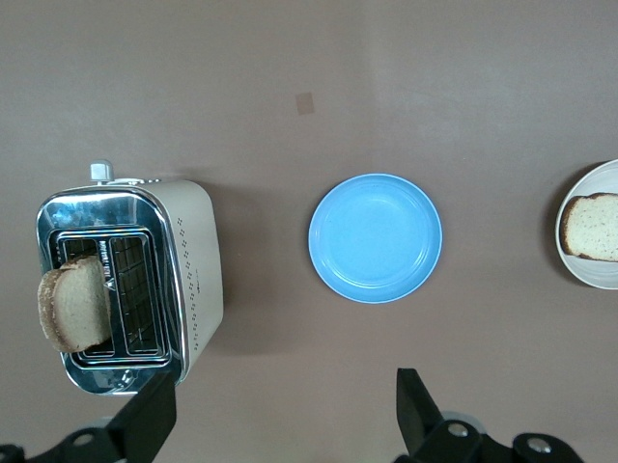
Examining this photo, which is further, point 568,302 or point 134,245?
point 568,302

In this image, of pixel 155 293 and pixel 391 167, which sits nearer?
pixel 155 293

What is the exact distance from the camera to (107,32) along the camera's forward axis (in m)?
0.535

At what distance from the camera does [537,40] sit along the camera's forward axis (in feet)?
1.718

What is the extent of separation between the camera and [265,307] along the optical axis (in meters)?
0.609

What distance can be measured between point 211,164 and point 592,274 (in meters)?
0.608

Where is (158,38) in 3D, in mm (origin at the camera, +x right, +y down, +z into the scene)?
(-221, -285, 535)

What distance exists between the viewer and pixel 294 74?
54.0cm

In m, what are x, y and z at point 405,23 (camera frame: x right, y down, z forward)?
(0.131, -0.299, 0.524)

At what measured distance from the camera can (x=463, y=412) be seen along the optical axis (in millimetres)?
636

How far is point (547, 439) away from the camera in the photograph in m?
0.095

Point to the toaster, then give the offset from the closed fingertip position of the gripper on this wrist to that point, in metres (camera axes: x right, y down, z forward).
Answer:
[194,259], offset (-0.137, -0.032, 0.304)

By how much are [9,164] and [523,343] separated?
0.866 meters

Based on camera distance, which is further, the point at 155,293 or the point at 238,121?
the point at 238,121

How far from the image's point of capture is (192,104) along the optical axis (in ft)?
1.809

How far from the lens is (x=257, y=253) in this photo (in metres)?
0.592

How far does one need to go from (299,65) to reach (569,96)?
15.46 inches

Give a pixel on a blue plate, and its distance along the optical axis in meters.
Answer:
(374, 238), 0.574 meters

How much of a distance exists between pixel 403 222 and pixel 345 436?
39.1cm
